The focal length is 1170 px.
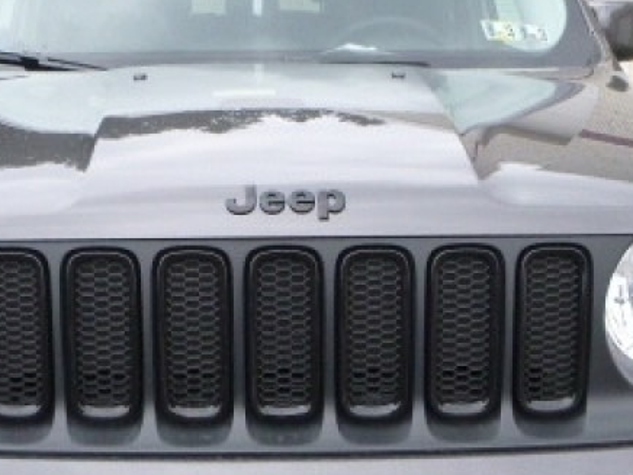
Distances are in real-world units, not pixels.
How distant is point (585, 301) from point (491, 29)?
4.69ft

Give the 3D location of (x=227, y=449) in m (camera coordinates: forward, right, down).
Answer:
(1.72, -0.13, 0.32)

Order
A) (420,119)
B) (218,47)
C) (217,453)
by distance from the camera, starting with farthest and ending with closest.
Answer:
1. (218,47)
2. (420,119)
3. (217,453)

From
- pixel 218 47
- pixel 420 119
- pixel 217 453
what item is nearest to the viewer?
pixel 217 453

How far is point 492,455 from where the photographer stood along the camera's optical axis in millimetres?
1742

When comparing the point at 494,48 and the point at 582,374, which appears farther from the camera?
the point at 494,48

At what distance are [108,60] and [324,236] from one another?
1270 millimetres

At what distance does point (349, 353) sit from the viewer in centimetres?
177

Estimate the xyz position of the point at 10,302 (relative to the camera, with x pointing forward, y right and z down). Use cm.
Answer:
(176, -47, 10)

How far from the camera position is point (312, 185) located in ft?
5.97

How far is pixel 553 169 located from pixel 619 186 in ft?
0.35

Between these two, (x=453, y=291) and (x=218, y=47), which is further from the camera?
(x=218, y=47)

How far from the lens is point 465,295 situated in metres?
1.79

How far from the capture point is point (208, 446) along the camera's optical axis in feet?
5.67

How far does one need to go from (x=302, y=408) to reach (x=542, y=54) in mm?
1522

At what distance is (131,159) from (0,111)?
0.54m

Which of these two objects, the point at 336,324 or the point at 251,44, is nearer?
the point at 336,324

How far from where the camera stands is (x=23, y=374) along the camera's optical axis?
1755 millimetres

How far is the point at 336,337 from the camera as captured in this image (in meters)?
1.76

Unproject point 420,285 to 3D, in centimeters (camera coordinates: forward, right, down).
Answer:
(177, 16, 7)

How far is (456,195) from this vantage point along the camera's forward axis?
5.93ft

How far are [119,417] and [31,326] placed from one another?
0.19m

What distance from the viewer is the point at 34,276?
5.74 feet
